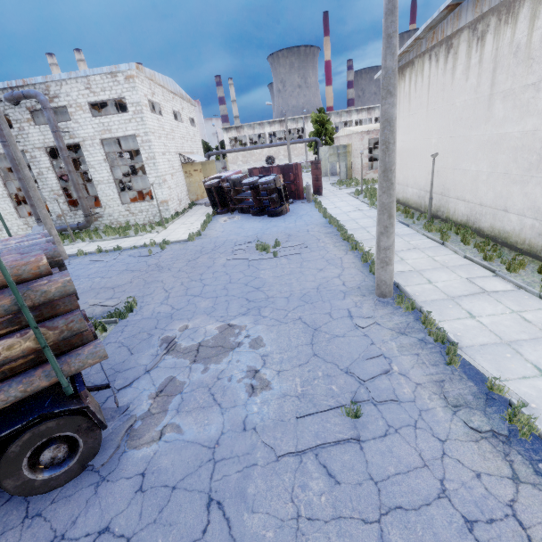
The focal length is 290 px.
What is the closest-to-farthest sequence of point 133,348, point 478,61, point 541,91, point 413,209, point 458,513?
1. point 458,513
2. point 133,348
3. point 541,91
4. point 478,61
5. point 413,209

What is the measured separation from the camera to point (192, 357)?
23.3 feet

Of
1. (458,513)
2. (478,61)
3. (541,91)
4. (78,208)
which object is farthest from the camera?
(78,208)

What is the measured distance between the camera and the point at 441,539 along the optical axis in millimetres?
3336

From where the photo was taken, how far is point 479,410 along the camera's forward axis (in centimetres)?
474

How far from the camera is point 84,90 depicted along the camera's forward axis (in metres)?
21.2

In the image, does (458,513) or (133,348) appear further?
(133,348)

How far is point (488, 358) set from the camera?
18.9 feet

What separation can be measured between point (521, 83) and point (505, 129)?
4.53 feet

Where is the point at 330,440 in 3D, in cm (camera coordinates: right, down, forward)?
(96, 274, 459)

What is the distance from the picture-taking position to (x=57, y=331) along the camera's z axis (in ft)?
12.5

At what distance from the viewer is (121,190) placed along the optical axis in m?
29.5

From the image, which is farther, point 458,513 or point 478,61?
point 478,61

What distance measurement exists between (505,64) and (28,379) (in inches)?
596

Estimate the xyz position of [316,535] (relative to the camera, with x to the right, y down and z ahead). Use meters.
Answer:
(0.57, 3.28, 3.54)

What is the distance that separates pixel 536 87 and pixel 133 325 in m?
14.4

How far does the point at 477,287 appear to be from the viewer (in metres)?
8.17

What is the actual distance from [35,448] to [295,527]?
397cm

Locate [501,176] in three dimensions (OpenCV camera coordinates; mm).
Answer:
(8458, -3452, 10338)

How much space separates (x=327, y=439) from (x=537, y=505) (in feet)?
8.66

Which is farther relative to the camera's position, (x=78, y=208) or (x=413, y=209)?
(x=78, y=208)

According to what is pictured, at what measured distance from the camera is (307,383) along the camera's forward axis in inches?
229

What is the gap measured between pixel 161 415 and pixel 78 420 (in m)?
1.48
